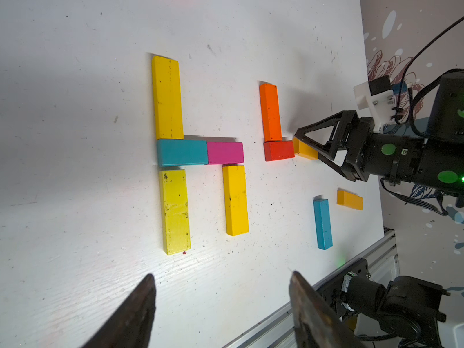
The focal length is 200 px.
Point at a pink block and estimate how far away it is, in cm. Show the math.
Location: (224, 152)
Opposite edges: (225, 142), (225, 163)
Span in pixels = 163 - 142 = 21 px
True span ≈ 2.8 cm
Depth = focal length × true span / span in pixels = 200 × 2.8 / 21 = 26.7 cm
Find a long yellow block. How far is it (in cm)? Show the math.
Location: (172, 178)
Opposite edges: (162, 212), (187, 211)
Span in pixels = √((187 - 162)² + (212 - 211)²) = 25 px
True span ≈ 2.9 cm
Depth = focal length × true span / span in pixels = 200 × 2.9 / 25 = 23.2 cm
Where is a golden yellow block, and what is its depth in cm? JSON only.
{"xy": [232, 172], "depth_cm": 26.7}
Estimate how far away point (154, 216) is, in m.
0.223
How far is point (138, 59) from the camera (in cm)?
22.4
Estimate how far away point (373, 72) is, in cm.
60.5
